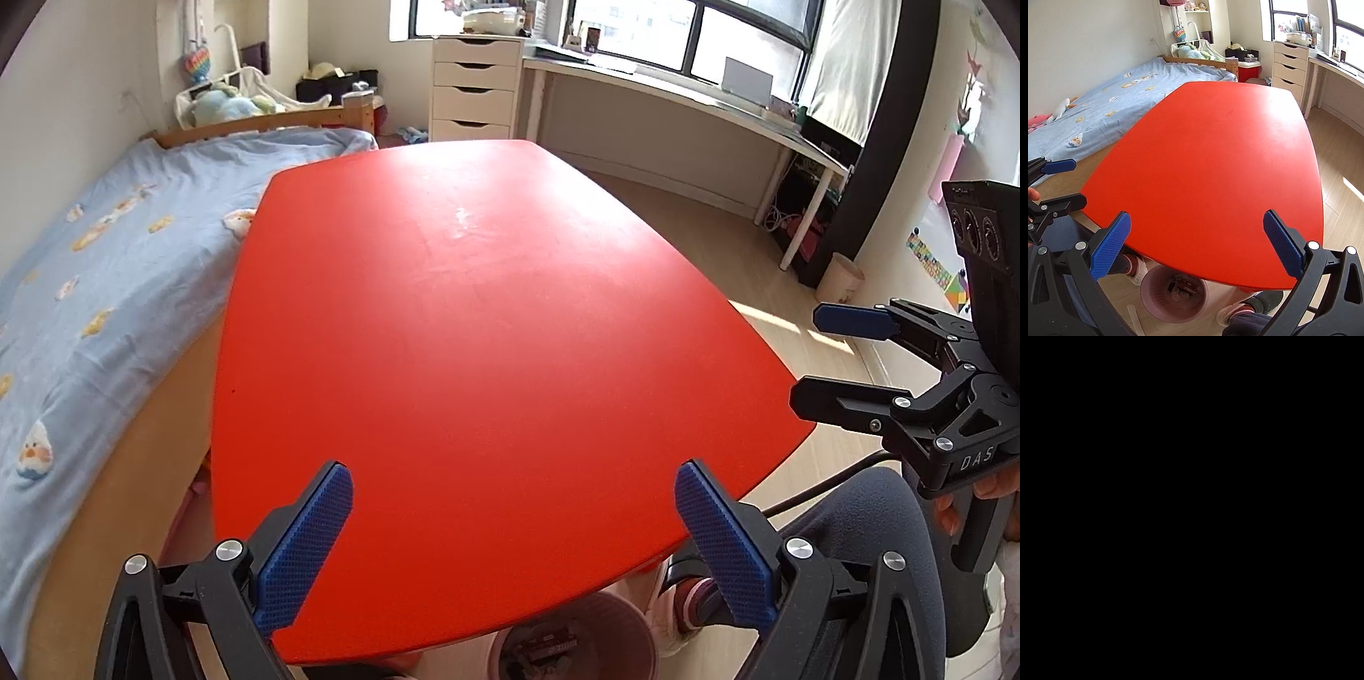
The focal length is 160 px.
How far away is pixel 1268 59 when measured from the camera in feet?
5.173

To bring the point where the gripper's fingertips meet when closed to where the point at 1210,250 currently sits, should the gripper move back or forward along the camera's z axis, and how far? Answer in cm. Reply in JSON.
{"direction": "forward", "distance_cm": 8.0}

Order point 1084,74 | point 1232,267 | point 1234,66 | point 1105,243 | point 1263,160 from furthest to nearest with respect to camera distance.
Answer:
point 1084,74 → point 1234,66 → point 1263,160 → point 1232,267 → point 1105,243

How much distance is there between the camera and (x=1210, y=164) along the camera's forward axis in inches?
12.77

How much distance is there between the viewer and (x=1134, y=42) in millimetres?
1233

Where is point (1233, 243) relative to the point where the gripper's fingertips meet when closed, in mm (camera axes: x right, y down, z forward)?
(54, 75, 83)

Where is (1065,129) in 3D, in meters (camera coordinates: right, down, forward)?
(-0.882, -0.261, 0.786)

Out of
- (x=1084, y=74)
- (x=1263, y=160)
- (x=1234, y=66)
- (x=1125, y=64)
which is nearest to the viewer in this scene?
(x=1263, y=160)

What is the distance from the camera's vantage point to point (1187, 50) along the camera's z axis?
127.4 cm

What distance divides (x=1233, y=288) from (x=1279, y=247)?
61.9 cm

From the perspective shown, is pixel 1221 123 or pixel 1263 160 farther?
pixel 1221 123

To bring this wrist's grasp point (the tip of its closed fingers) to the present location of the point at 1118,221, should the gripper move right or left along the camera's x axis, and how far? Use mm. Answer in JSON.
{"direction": "left", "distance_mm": 52}

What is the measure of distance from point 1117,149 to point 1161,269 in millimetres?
397

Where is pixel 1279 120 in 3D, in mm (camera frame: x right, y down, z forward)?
(245, -140, 408)

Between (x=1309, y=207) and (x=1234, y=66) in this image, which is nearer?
(x=1309, y=207)

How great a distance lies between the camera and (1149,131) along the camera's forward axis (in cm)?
44.0

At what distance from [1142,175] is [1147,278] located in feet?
1.132

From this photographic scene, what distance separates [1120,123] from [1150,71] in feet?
3.294

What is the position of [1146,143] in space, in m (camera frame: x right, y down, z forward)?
(-0.132, -0.065, 0.404)

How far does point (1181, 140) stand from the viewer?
0.389 meters

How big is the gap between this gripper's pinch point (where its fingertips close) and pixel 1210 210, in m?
0.133

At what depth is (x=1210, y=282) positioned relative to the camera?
1.745ft

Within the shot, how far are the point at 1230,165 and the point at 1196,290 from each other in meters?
0.515

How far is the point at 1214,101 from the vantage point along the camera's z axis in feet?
1.716

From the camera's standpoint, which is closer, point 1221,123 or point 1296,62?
point 1221,123

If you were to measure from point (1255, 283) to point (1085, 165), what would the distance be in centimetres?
78.7

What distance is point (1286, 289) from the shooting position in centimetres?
14.8
